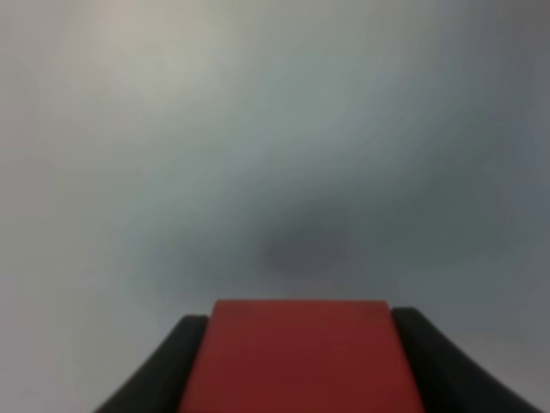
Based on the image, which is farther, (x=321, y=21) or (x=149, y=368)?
(x=321, y=21)

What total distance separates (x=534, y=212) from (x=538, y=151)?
0.71 inches

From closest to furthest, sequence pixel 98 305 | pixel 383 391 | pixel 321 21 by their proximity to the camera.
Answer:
pixel 383 391 → pixel 321 21 → pixel 98 305

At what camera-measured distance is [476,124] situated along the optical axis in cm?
14.2

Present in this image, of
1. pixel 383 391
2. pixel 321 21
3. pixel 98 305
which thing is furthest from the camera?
pixel 98 305

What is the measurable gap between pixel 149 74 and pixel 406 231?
0.279 ft

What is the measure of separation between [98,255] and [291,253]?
0.192 ft

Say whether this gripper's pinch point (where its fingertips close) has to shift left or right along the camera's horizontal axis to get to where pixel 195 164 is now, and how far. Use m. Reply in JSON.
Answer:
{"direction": "left", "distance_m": 0.027}

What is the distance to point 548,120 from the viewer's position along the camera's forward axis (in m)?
0.141

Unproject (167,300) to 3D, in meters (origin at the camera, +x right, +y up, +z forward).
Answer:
(-0.033, -0.028, 0.162)

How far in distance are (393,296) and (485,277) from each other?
0.090ft

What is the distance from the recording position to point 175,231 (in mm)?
155

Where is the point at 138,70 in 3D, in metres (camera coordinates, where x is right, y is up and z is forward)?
(-0.036, 0.038, 0.140)

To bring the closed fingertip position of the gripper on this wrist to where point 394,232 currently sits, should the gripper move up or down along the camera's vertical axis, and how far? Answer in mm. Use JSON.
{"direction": "up", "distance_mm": 24}

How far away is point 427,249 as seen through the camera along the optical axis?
154 mm

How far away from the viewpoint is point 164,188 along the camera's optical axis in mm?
150

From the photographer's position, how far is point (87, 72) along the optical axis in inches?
5.54

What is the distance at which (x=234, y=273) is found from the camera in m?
0.159

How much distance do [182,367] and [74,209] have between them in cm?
7.8

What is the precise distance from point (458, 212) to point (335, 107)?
47mm

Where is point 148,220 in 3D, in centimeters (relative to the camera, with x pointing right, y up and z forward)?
(-3.7, -0.3, 15.4)

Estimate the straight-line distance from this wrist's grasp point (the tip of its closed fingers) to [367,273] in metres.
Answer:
0.047

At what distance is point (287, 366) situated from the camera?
0.097m

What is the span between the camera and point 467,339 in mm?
162

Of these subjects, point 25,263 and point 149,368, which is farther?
point 25,263

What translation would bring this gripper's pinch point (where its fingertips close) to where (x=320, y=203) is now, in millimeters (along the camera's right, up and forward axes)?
(9, 32, 31)
